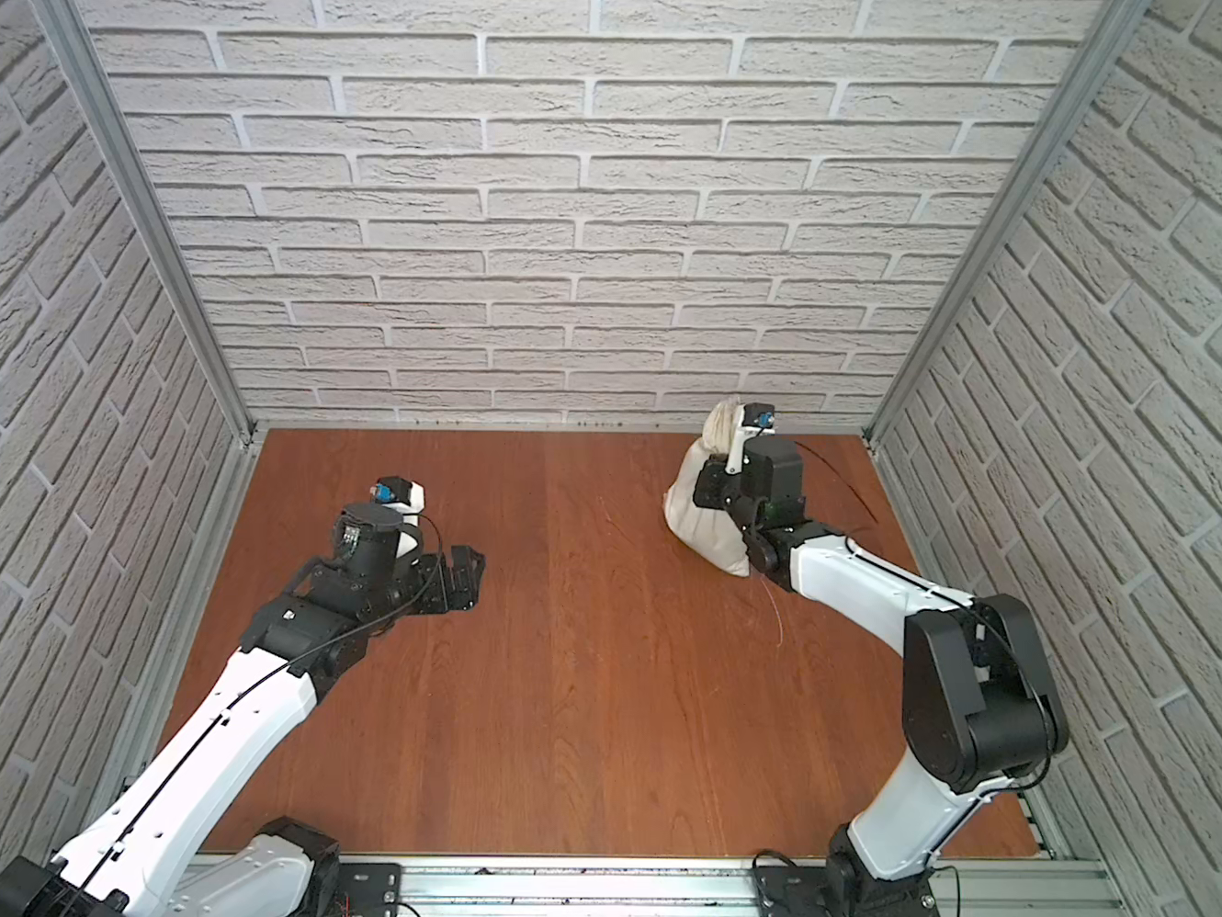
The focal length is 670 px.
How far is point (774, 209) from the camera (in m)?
0.947
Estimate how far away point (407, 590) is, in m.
0.659
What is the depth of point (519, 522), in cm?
109.8
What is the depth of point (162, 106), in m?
0.846
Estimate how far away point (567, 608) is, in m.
0.992
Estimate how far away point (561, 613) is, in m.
0.991
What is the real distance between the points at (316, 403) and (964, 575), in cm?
112.3
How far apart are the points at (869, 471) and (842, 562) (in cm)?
65.1
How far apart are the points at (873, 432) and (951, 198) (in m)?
0.442
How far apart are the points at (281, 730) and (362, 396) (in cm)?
80.9
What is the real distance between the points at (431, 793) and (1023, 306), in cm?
102.4
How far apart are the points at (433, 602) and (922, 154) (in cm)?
85.3
